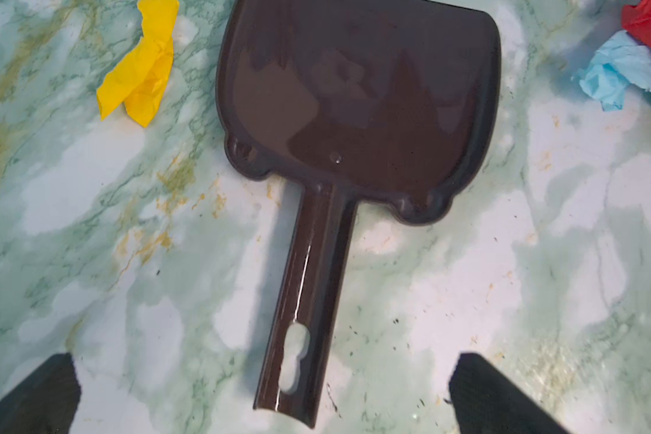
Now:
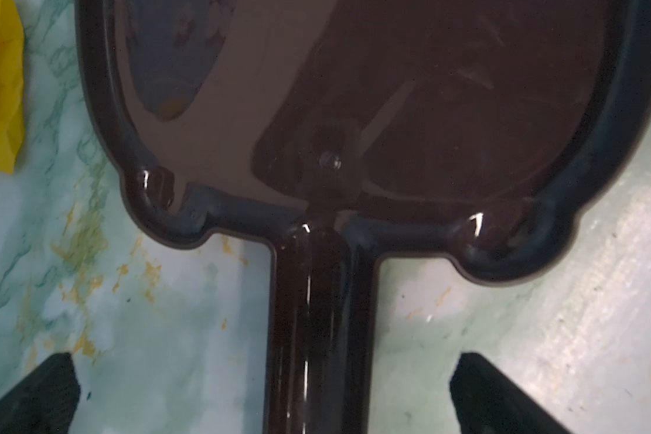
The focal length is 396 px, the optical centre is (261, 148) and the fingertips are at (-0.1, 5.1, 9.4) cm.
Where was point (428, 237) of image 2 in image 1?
[383, 198]
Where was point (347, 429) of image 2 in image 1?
[326, 304]
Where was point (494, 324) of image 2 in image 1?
[410, 261]
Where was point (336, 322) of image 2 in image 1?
[327, 243]
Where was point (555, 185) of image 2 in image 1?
[444, 185]
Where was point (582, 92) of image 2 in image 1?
[457, 148]
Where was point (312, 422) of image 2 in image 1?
[305, 299]
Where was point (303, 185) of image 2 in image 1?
[320, 164]
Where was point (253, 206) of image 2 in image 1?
[294, 166]
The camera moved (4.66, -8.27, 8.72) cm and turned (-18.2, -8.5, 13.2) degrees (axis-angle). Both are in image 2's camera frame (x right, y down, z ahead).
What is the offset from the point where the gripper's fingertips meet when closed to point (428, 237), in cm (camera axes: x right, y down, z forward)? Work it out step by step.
Same point in image 1: (383, 198)
Lens distortion: small
With the camera's turn undone = (383, 198) rotated by (18.2, 8.5, -13.2) degrees = (448, 32)
Disparity in y = 32 - 237 = -205 px
Pixels from centre = 32 - 148 = -116 px
Depth = (focal length · move down - pixels from centre · move ahead) / disparity = (396 · (-8.27) - (-116) · 8.72) / (-205) = (-3274.92 - (-1011.52)) / (-205) = -2263.4 / (-205) = 11.0 cm
Right of the camera ≈ 4.6 cm
Down from the camera ≈ 2.3 cm
From the fingertips = (right, down, depth) - fingertips = (4.6, 2.3, 11.0) - (-0.1, 5.1, 9.4) = (4.7, -2.8, 1.6) cm
Is that point where the fingertips would close? no
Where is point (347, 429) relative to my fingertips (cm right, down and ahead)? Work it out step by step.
Same point in image 1: (326, 304)
Lens distortion: small
With the camera's turn undone = (326, 304) rotated by (18.2, 8.5, -13.2) degrees = (401, 150)
Disparity in y = 150 - 429 = -279 px
Pixels from centre = 150 - 148 = 2 px
Depth = (focal length · move down - pixels from centre · move ahead) / disparity = (396 · (-8.27) - 2 · 8.72) / (-279) = (-3274.92 - 17.44) / (-279) = -3292.36 / (-279) = 11.8 cm
Right of the camera ≈ 2.6 cm
Down from the camera ≈ 7.9 cm
From the fingertips = (right, down, depth) - fingertips = (2.6, 7.9, 11.8) - (-0.1, 5.1, 9.4) = (2.7, 2.8, 2.4) cm
Is that point where the fingertips would close? no
